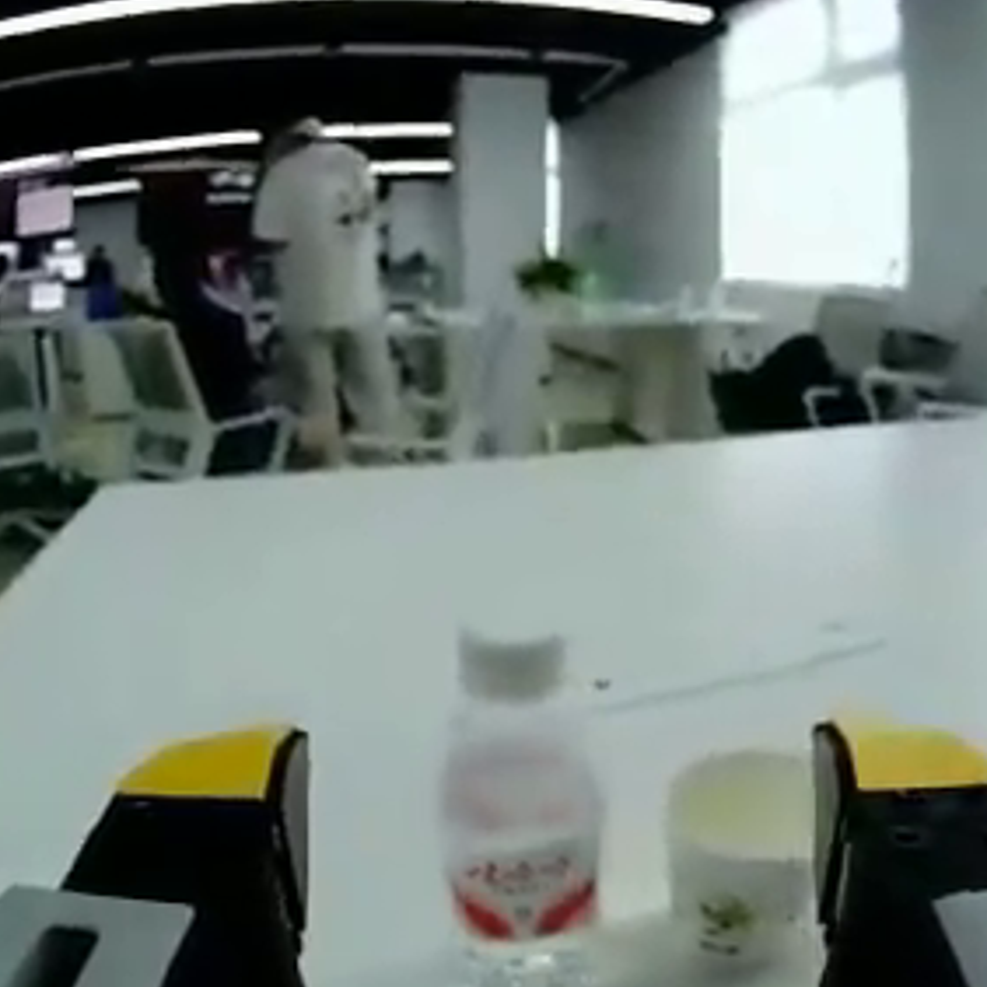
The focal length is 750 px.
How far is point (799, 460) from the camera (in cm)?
100.9
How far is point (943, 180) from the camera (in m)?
2.768
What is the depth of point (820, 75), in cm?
347.8
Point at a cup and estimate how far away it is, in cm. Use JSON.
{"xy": [740, 806], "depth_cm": 26.4}
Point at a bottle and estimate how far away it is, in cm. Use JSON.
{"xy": [523, 806], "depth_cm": 19.6}
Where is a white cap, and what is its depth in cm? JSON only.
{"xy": [509, 673], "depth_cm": 19.4}
